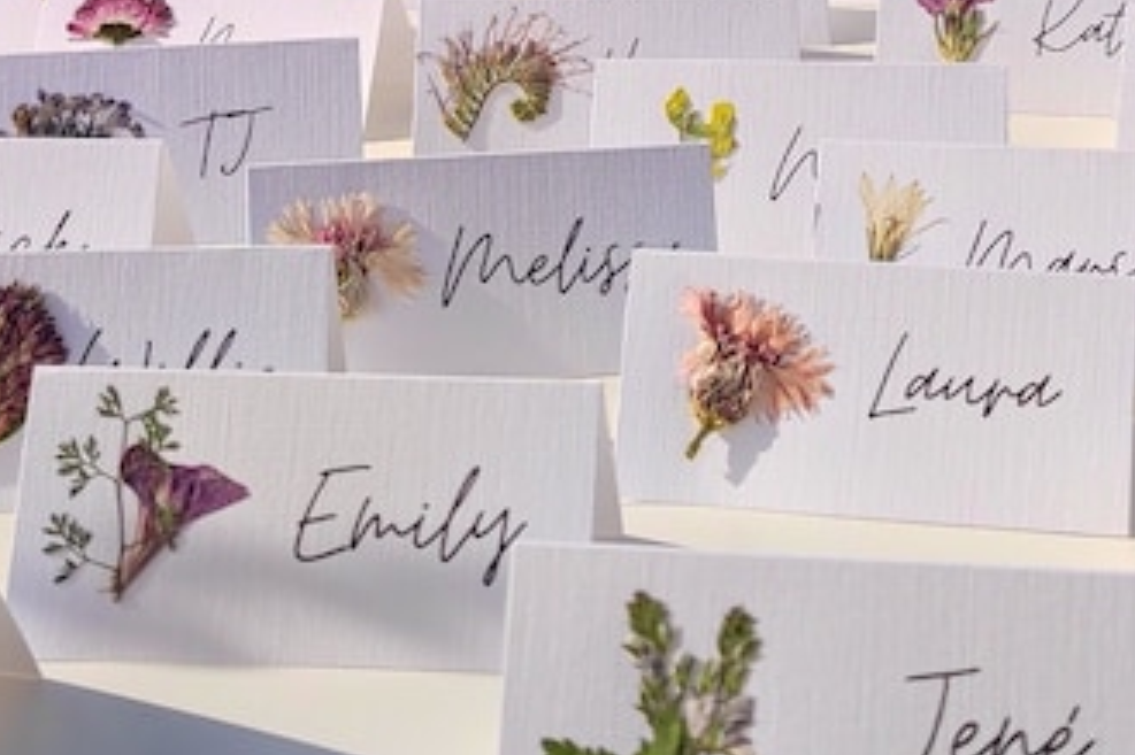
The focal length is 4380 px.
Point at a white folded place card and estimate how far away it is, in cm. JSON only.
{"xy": [836, 732], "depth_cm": 58.5}
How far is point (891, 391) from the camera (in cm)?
69.4
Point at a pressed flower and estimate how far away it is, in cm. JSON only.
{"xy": [750, 363], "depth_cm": 69.5}
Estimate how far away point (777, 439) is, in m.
0.70
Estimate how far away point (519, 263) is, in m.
0.76
